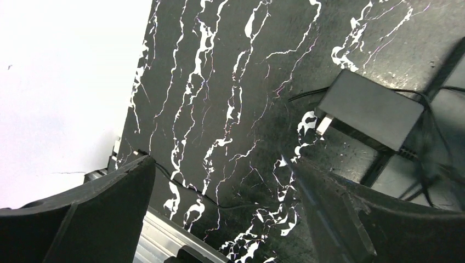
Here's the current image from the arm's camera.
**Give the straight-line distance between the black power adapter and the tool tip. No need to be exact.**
13 centimeters

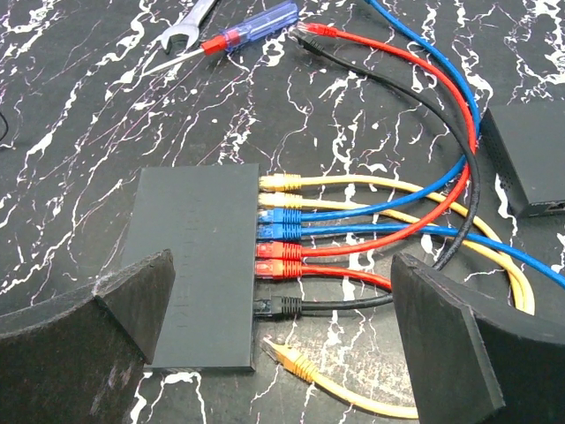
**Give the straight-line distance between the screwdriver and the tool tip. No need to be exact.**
36 centimeters

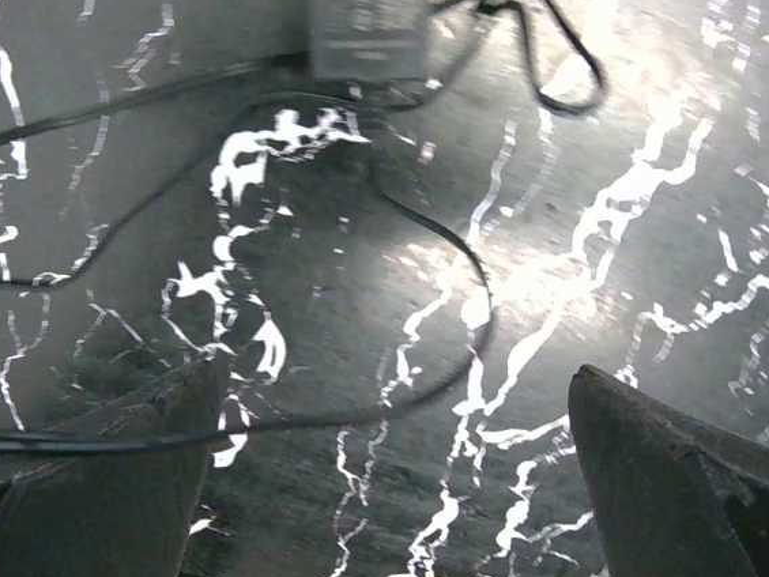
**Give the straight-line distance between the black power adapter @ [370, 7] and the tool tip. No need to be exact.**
10 centimeters

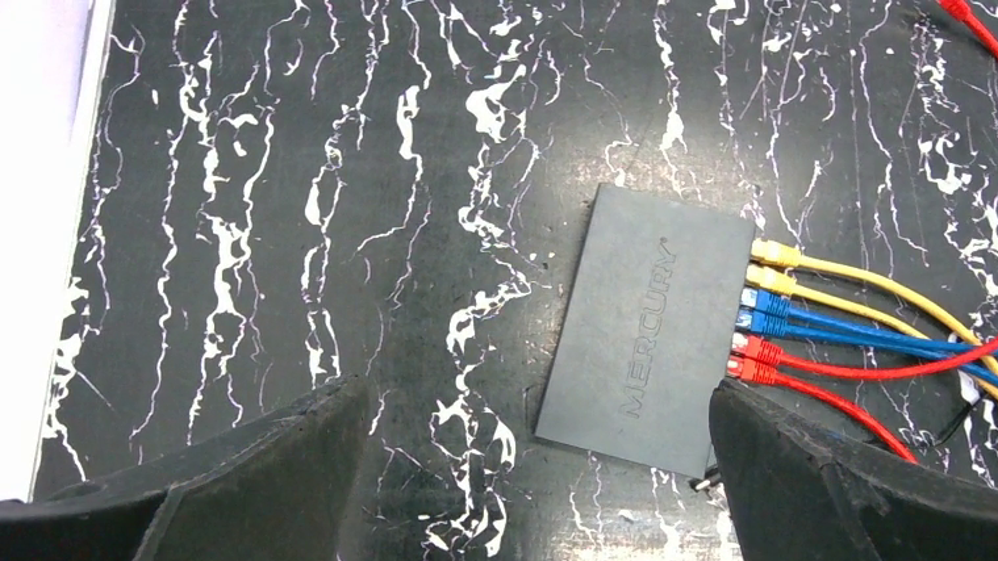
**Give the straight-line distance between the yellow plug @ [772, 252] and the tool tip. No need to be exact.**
25 centimeters

